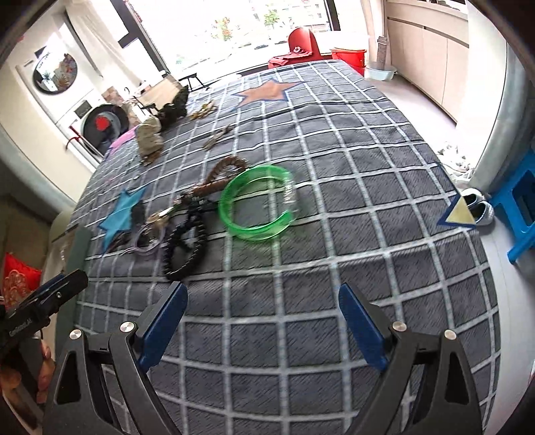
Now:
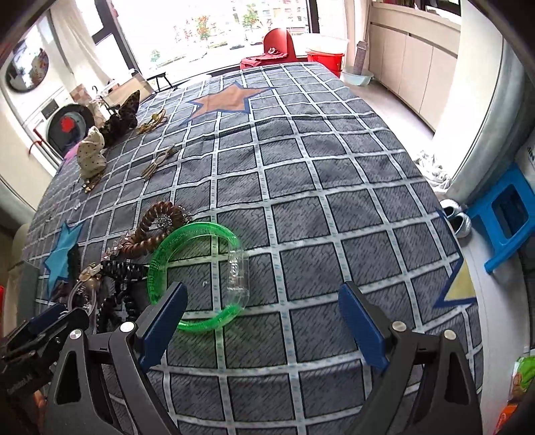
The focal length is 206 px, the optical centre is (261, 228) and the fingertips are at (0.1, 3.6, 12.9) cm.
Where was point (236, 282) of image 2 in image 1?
[291, 197]
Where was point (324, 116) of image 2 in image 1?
[346, 101]
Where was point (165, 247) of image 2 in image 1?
[232, 186]
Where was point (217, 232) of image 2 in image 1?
[274, 173]
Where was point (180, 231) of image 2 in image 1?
[244, 174]
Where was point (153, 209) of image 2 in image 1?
[221, 162]
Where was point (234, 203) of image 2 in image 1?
[283, 157]
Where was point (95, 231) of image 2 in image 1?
[161, 189]
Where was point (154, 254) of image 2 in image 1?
[224, 191]
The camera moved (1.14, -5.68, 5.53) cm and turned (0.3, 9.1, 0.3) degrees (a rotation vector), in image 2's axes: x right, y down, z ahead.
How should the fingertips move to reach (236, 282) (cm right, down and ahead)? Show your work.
Same point in image 1: (291, 197)
Lens distortion: small
Without the rotation = (291, 197) rotated by (-0.3, -9.1, -0.3) degrees = (258, 198)
Disparity in y = 198 - 282 = -84 px
Pixels from centre = 198 - 228 = -30 px
Depth = (focal length · move down - pixels from centre · move ahead) / disparity = (206 · (-5.68) - (-30) · 5.53) / (-84) = (-1170.08 - (-165.9)) / (-84) = -1004.18 / (-84) = 12.0 cm
Right of the camera = (x - centre x) · depth / focal length = (236 - 261) · 12.0 / 206 = -1.5 cm
Down from the camera = (y - centre y) · depth / focal length = (282 - 228) · 12.0 / 206 = 3.1 cm
Offset = (right, down, depth) - fingertips = (-1.5, 3.1, 12.0) - (0.1, 3.6, 12.9) = (-1.6, -0.5, -0.9) cm
Would the fingertips close on that exact spot? yes
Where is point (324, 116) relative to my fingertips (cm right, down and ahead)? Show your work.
Same point in image 1: (346, 101)
Lens distortion: too large to triangulate
Depth by eye ≈ 21.1 cm
Right of the camera ≈ 7.4 cm
Down from the camera ≈ -13.3 cm
Offset = (right, down, depth) - fingertips = (7.4, -13.3, 21.1) - (0.1, 3.6, 12.9) = (7.3, -16.9, 8.2) cm
Would the fingertips close on that exact spot? no
